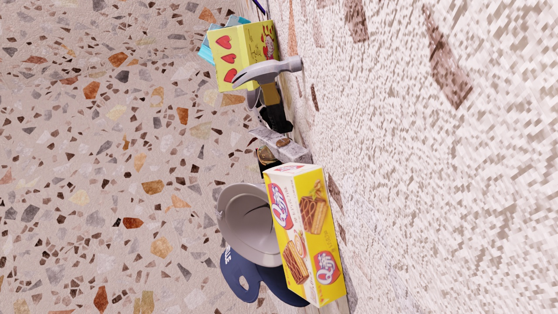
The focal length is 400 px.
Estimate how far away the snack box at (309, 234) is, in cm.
69.3
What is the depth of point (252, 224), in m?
0.804
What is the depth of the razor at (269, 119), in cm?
120.1
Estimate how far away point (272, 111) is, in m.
0.769
